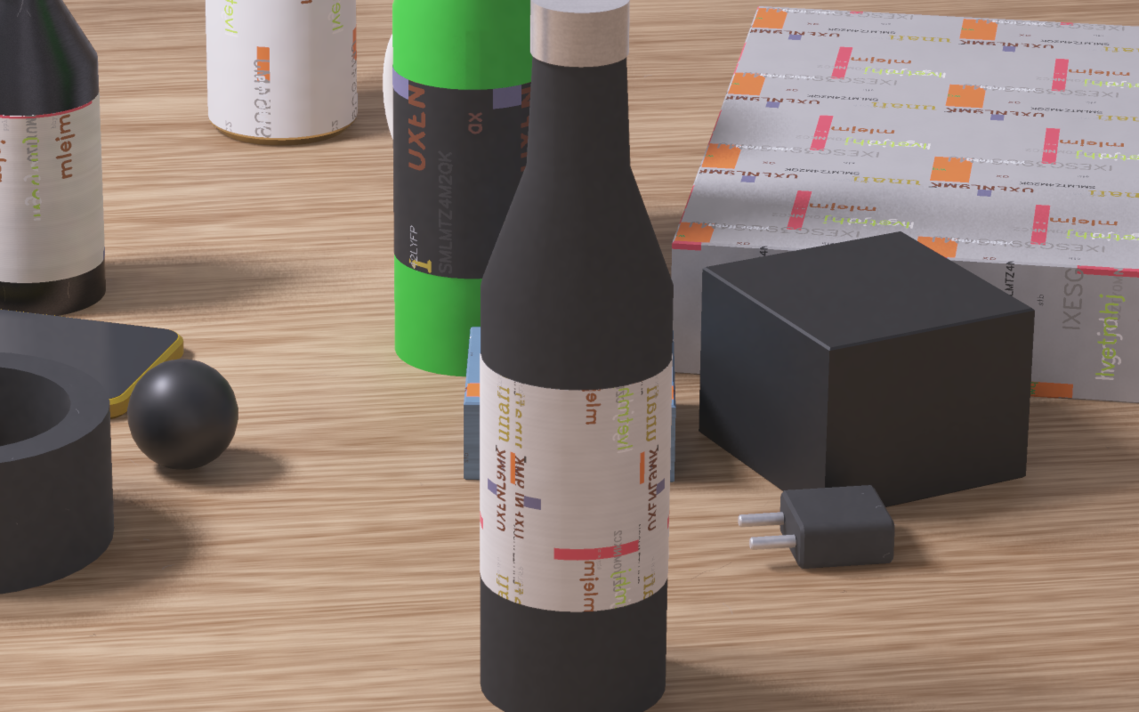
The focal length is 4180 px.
Please compute the straight-line distance between the charger at (828, 527) and the bottle at (576, 395). A rough figure will do. Tell me briefly. -> 0.2 m
Tell me the depth offset from the bottle at (576, 395) to the ball at (182, 414). A rough figure will do. Tell me briefly. -> Just about 0.2 m.
How far is the charger at (828, 527) from me, looking through this camera? A rough figure will do. Answer in a sentence. -> The charger at (828, 527) sits about 1.4 m away.
i need the depth for the box at (866, 369)
A rough figure will do. Tell me briefly. -> Close to 1.5 m.
Find which of point (752, 361) and point (389, 15) lies farther from the camera. Tell me briefly. -> Probably point (389, 15).
What depth would a depth sensor at the camera report for point (1135, 458)? A rough figure will do. Tell me briefly. -> Close to 1.5 m.
